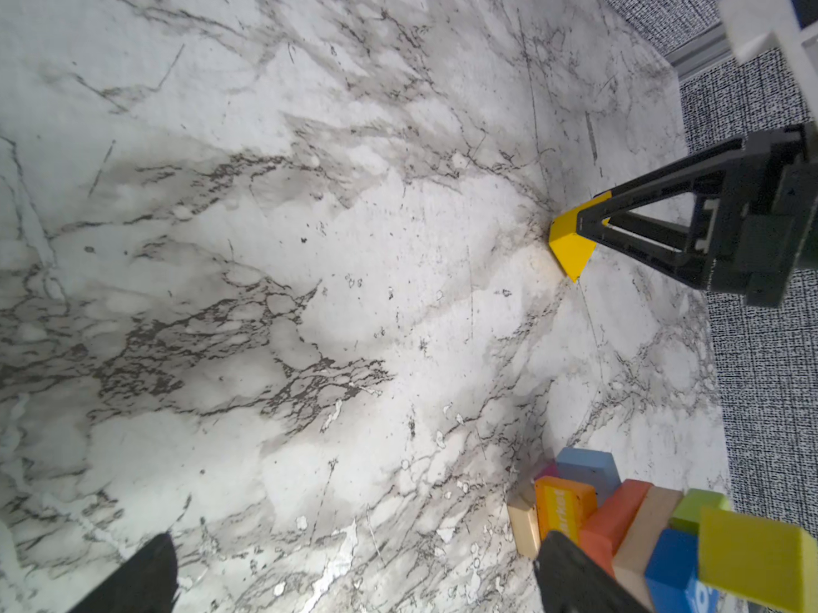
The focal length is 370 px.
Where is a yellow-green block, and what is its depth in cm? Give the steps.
Position in the image: (759, 561)
Opposite edges: (749, 600), (776, 521)
Apparent size = √((776 - 749)² + (600 - 521)²) = 83 px
True size ≈ 3.1 cm
Distance from the camera = focal length · true size / apparent size = 370 · 3.1 / 83 = 13.8 cm
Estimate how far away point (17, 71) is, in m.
0.116
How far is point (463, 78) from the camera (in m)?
0.242
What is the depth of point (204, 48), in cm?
14.9
